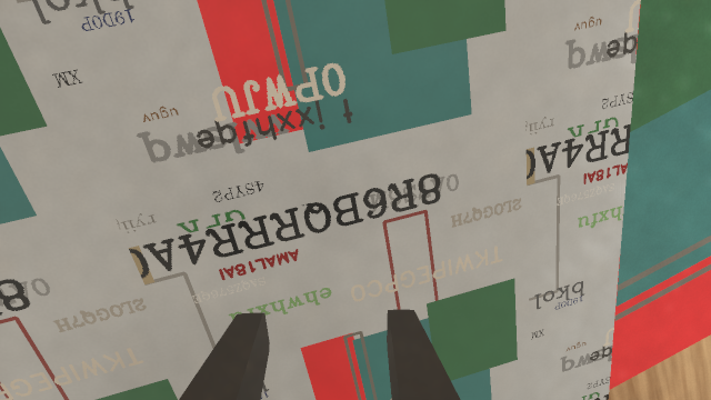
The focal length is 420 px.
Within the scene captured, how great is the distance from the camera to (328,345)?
0.462 ft

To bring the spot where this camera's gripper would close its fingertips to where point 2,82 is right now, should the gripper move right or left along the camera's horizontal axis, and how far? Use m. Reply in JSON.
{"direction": "left", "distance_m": 0.074}

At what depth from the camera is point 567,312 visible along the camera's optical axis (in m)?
0.16

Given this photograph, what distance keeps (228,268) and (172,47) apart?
62 mm

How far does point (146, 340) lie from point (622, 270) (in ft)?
0.55

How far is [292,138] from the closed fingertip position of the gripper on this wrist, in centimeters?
5.1

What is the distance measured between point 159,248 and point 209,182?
0.079 ft

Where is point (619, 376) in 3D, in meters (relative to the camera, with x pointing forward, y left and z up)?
(0.179, -0.114, -0.076)

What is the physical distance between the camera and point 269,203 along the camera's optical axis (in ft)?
0.39

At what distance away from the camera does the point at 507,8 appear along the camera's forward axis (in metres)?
0.11

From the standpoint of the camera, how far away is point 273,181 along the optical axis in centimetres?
11.7

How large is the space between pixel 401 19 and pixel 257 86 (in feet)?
0.14

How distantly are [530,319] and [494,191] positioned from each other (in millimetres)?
57

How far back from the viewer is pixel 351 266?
0.13 metres

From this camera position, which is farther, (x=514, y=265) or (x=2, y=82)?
(x=514, y=265)

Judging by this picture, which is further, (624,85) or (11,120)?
(624,85)

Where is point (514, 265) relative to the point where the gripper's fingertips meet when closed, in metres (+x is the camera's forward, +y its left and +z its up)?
(0.036, -0.063, 0.011)

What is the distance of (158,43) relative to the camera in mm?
99

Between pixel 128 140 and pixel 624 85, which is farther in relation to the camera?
pixel 624 85

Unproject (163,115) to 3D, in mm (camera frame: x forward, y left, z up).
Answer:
(105, 48, 21)

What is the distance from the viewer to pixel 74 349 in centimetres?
12.2

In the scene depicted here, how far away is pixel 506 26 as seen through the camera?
0.12m

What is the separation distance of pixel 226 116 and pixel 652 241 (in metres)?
0.16

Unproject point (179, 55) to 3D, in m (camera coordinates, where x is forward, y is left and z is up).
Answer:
(0.101, 0.043, 0.035)
